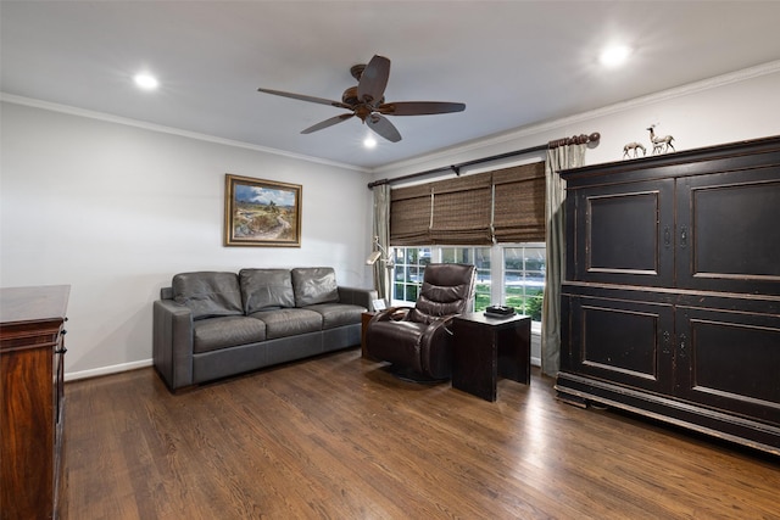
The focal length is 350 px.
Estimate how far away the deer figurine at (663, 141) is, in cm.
260.2
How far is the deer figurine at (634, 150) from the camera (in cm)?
273.4
